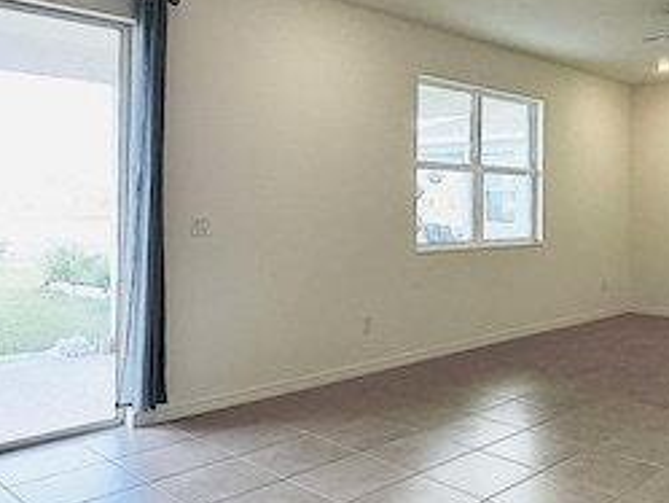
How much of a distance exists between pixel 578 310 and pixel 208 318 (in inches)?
167

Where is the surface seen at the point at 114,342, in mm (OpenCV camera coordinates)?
(-1221, 524, 4714)

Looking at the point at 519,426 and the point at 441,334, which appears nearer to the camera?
the point at 519,426

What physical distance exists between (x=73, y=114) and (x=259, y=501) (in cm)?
248

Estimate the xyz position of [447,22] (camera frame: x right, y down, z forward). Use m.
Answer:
(0.93, -1.86, 5.60)

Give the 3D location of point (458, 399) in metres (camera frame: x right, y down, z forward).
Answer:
(0.85, 0.98, 4.73)

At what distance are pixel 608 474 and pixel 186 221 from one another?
2.87 metres

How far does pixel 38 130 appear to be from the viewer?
4394mm

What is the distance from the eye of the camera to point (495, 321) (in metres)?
6.52

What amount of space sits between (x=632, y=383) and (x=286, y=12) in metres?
3.59

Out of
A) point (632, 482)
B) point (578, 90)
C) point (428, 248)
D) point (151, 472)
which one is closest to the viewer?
point (632, 482)

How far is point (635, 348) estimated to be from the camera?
19.7ft

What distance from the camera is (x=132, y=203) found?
176 inches

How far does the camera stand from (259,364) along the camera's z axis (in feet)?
16.5

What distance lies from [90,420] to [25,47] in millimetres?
2120

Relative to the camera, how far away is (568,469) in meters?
3.39

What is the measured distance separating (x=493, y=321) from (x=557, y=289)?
106 cm

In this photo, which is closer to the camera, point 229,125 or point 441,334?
point 229,125

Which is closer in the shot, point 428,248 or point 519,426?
point 519,426

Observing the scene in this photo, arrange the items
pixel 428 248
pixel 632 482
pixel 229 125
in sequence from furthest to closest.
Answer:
pixel 428 248 > pixel 229 125 > pixel 632 482

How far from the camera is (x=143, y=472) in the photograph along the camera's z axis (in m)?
3.86

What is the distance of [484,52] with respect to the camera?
20.4 ft

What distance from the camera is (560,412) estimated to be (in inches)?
169
